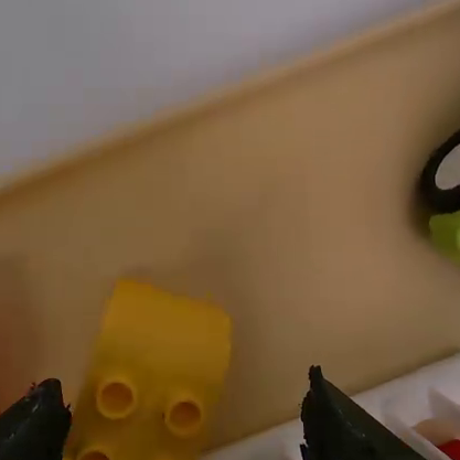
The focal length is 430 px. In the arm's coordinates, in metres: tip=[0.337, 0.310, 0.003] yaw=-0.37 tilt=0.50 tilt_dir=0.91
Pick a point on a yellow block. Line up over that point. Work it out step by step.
Yellow block: pixel (149, 356)
Where the gripper would land: (181, 401)
Gap right in the image ~ -0.006 m
Gap up in the image ~ 0.010 m
Image right, in the arm's axes = (cos(yaw), sin(yaw)) = (cos(-0.37), sin(-0.37)) = (0.932, -0.362)
Image up, in the arm's axes = (-sin(yaw), cos(yaw)) = (0.362, 0.932)
Move = gap right * image right + gap up * image up = -0.006 * (0.932, -0.362) + 0.010 * (0.362, 0.932) = (-0.002, 0.011) m
Target = tip + move = (0.337, 0.310) + (-0.002, 0.011) = (0.335, 0.321) m
Distance to move = sqrt((-0.002)**2 + 0.011**2) = 0.011 m
Lined up before the move (within 0.02 m)? 0.011 < 0.02, so yes
